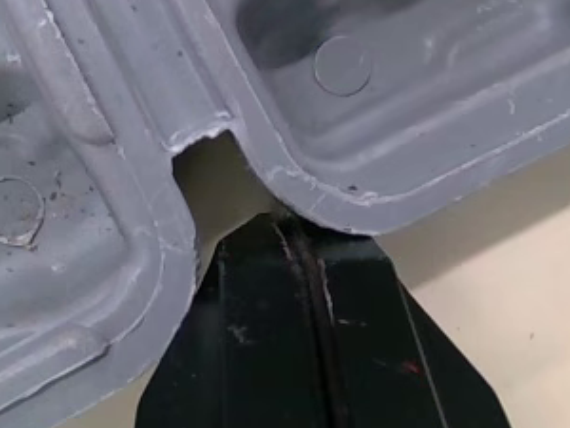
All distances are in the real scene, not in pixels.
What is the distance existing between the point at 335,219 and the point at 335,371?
19mm

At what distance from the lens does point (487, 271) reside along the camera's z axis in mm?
107

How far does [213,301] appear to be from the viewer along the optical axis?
80 millimetres

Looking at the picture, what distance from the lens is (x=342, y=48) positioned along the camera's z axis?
100 mm

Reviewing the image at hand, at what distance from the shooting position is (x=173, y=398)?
0.217 ft

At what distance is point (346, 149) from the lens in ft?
0.301

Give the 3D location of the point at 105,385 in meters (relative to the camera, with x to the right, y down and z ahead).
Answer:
(-0.019, 0.018, 0.077)

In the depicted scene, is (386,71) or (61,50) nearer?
(61,50)

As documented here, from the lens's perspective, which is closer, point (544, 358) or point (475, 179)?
point (475, 179)

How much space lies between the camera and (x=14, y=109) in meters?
0.090

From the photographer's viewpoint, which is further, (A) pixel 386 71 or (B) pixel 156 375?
(A) pixel 386 71

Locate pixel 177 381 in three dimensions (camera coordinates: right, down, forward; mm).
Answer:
(-10, 15, 68)

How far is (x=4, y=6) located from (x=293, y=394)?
0.051 metres

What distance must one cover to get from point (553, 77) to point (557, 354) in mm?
41

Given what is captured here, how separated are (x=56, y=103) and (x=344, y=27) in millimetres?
42

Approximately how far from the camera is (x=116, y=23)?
0.080m

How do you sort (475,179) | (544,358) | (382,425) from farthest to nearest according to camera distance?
(544,358) > (475,179) > (382,425)

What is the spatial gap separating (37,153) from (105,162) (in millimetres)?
18

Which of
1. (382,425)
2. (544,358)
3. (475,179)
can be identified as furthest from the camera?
(544,358)

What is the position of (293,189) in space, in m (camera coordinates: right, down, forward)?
(0.001, -0.003, 0.082)

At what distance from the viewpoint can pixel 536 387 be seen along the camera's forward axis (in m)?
0.109

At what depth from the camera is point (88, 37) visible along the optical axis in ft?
0.257

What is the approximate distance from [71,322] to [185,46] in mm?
33
